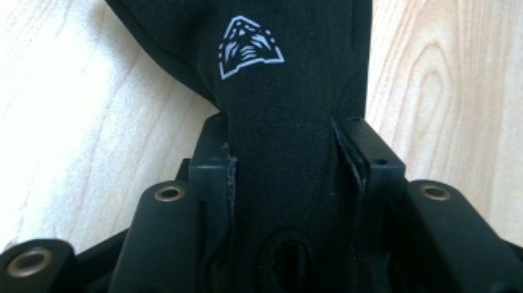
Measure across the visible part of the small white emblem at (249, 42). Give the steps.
Actual size ≈ 1.4 cm
Opposite edges: (218, 51), (271, 36)
Size in the image = sqrt((271 - 218)^2 + (51 - 36)^2) = 55 px
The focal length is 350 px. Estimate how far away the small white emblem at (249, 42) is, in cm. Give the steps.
Depth = focal length * actual size / size in the image = 350 * 1.4 / 55 = 8.9 cm
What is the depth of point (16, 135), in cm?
10.9
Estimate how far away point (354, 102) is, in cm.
11.7
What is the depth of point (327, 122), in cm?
8.9
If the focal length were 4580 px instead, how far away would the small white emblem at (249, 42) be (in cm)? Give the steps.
Depth = focal length * actual size / size in the image = 4580 * 1.4 / 55 = 116.6 cm
